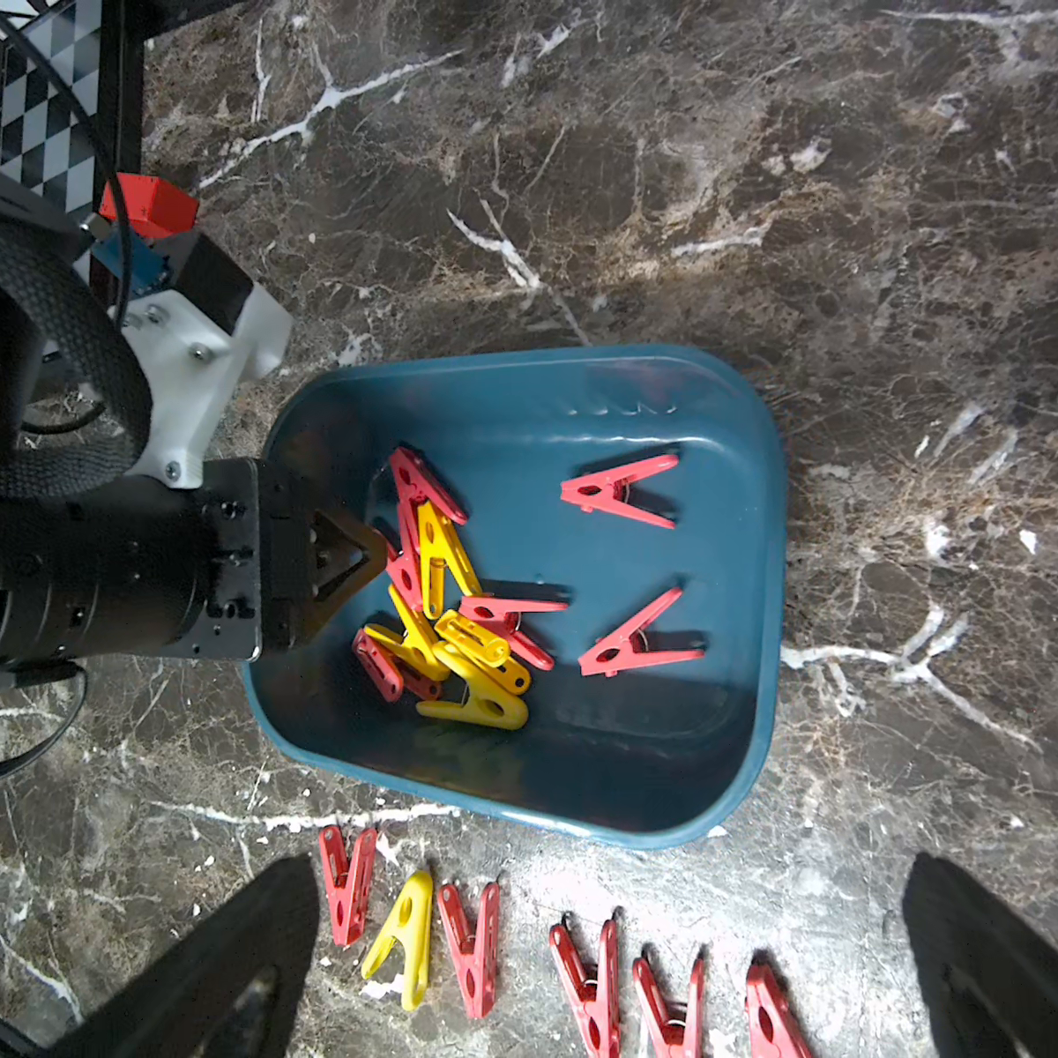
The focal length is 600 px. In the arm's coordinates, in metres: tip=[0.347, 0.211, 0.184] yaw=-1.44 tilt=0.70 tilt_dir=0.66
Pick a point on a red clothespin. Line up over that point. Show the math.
Red clothespin: pixel (600, 490)
Where the gripper would land: (741, 748)
Gap right in the picture ≈ -0.072 m
Gap up in the picture ≈ 0.095 m
Picture right, in the arm's axes = (cos(yaw), sin(yaw)) = (cos(-1.44), sin(-1.44)) = (0.130, -0.991)
Picture up, in the arm's axes = (-sin(yaw), cos(yaw)) = (0.991, 0.130)
Move = gap right × picture right + gap up × picture up = -0.072 × (0.130, -0.991) + 0.095 × (0.991, 0.130) = (0.085, 0.084) m
New position = tip + move = (0.347, 0.211) + (0.085, 0.084) = (0.432, 0.295) m
Distance to move = √(0.085² + 0.084²) = 0.120 m
Already lined up (within 0.02 m)? 0.120 ≥ 0.02, so no
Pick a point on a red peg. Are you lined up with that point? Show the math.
Red peg: pixel (471, 949)
Where the gripper would land: (741, 748)
Gap right in the picture ≈ -0.143 m
Gap up in the picture ≈ -0.110 m
Picture right, in the arm's axes = (cos(yaw), sin(yaw)) = (cos(-1.44), sin(-1.44)) = (0.130, -0.991)
Picture up, in the arm's axes = (-sin(yaw), cos(yaw)) = (0.991, 0.130)
Move = gap right × picture right + gap up × picture up = -0.143 × (0.130, -0.991) + (-0.110) × (0.991, 0.130) = (-0.128, 0.127) m
New position = tip + move = (0.347, 0.211) + (-0.128, 0.127) = (0.219, 0.338) m
Distance to move = √((-0.128)² + 0.127²) = 0.180 m
Lined up (within 0.02 m)? 0.180 ≥ 0.02, so no
